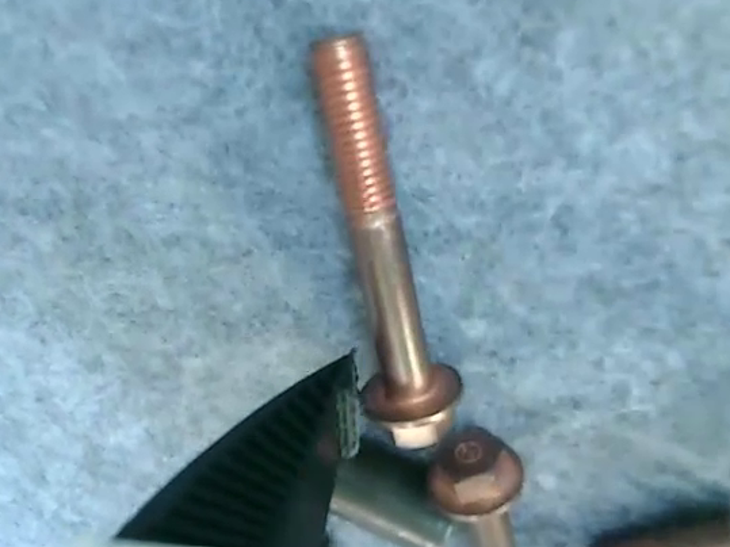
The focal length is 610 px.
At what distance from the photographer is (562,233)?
0.107m

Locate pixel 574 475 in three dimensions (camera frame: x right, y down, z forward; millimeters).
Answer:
(46, 44, 133)

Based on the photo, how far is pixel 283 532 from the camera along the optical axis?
0.088 metres

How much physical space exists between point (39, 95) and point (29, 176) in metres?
0.018

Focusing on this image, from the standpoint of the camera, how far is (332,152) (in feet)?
0.342

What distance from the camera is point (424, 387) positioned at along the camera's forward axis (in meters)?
0.117

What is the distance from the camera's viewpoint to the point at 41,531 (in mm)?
186

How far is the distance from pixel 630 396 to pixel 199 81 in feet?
0.328

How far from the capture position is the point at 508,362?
0.399ft

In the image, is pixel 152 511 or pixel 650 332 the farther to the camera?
pixel 650 332

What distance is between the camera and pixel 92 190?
4.82 inches

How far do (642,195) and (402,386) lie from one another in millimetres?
54

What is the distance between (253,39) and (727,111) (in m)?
0.075

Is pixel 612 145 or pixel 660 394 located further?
pixel 660 394

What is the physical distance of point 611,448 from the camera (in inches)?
5.00

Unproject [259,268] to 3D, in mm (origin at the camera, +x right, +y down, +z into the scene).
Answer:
(-21, -1, 123)

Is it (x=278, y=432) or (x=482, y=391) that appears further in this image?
(x=482, y=391)

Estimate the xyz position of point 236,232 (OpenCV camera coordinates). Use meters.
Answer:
(-0.025, -0.008, 0.120)

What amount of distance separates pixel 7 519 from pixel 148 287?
0.110 m

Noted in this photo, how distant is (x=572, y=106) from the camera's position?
96 mm

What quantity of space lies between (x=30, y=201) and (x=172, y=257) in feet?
0.102
